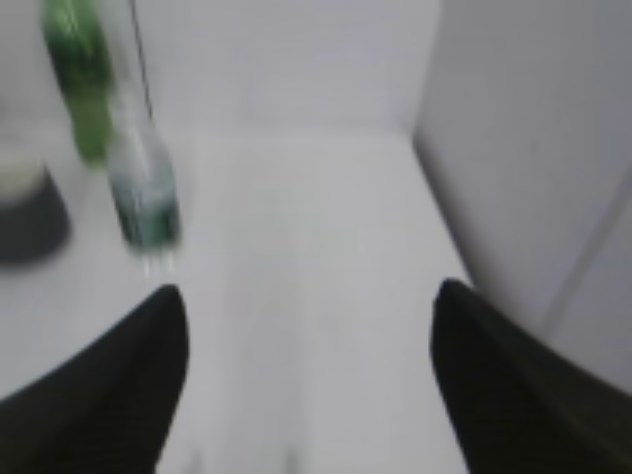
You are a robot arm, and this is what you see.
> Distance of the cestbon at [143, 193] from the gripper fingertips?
approx 366 millimeters
